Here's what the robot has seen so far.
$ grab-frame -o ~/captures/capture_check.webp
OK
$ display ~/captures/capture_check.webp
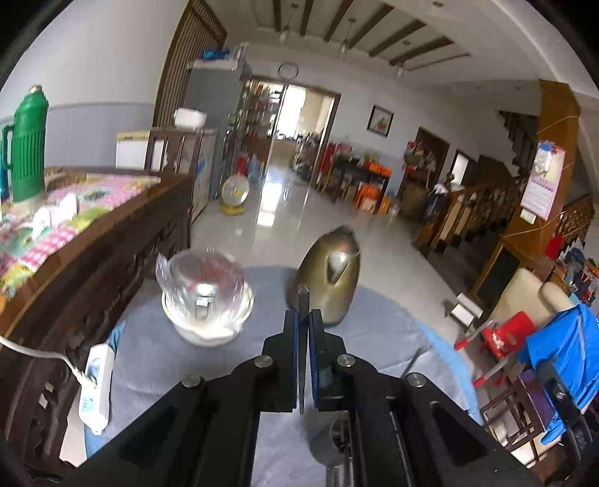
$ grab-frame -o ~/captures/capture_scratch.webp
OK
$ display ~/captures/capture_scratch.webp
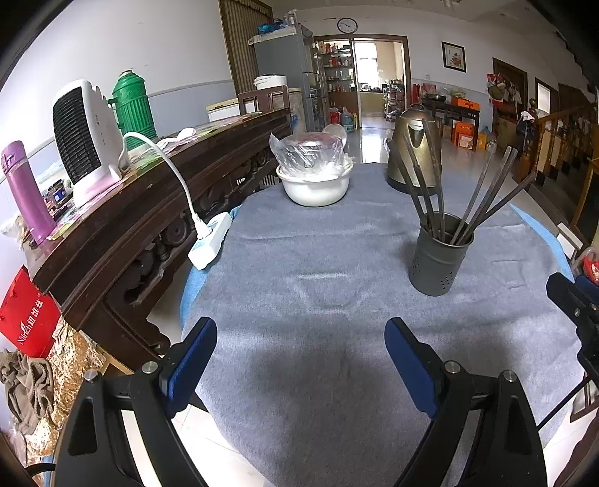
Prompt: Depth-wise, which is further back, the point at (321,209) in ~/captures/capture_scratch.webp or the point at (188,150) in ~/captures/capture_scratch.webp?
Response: point at (321,209) in ~/captures/capture_scratch.webp

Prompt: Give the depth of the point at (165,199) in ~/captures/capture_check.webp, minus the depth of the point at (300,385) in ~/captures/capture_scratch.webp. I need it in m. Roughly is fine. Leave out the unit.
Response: 0.3

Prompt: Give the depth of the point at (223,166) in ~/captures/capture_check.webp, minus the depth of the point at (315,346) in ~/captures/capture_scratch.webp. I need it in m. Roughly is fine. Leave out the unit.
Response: 2.4

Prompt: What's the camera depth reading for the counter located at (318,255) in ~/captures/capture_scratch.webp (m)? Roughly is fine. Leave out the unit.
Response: 0.4

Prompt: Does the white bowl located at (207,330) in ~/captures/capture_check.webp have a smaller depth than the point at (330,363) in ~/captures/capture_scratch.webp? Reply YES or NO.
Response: NO.

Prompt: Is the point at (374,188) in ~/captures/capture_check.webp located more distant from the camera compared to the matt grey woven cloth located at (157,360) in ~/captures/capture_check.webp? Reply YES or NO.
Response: YES.

